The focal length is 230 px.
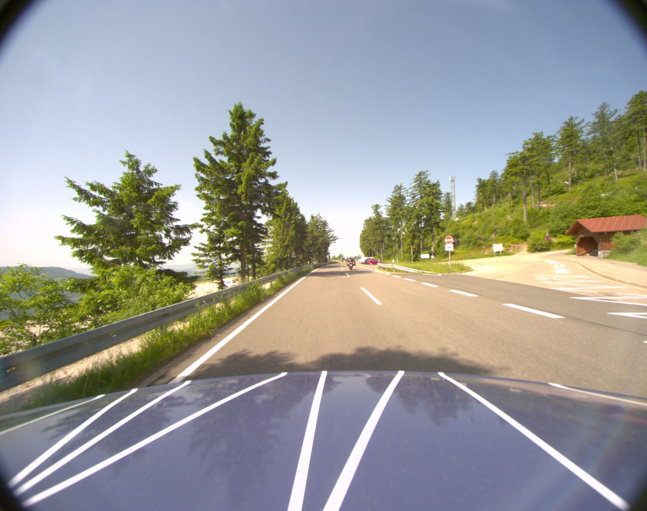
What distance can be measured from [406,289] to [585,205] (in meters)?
51.2

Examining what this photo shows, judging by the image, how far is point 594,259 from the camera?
875 inches

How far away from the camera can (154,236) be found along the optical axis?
864cm

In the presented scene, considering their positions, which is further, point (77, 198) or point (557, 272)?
point (557, 272)

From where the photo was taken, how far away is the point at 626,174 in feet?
219

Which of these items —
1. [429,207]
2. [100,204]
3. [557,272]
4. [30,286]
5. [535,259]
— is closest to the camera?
[30,286]

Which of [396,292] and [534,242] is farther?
[534,242]

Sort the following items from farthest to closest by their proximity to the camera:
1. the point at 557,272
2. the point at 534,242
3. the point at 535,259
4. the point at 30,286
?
the point at 534,242, the point at 535,259, the point at 557,272, the point at 30,286

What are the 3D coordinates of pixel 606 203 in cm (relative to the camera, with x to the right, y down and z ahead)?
(4702, -912, 3798)

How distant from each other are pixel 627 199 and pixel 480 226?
2934cm

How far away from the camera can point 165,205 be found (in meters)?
8.99

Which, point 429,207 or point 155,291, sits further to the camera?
point 429,207

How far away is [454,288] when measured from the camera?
36.0 ft

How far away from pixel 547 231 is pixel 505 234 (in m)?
8.73

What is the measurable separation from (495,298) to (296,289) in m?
8.70

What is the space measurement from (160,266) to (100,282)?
269 cm

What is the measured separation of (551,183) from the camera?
78032mm

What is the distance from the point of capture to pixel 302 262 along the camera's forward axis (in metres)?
46.6

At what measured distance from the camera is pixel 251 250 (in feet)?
69.1

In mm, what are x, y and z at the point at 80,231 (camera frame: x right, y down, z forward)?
(-8284, -895, 7707)

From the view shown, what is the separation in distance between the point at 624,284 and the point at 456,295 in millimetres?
7166

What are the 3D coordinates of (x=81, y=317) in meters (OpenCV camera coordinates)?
(-7.81, 1.92, 7.30)

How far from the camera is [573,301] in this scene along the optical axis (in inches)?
284
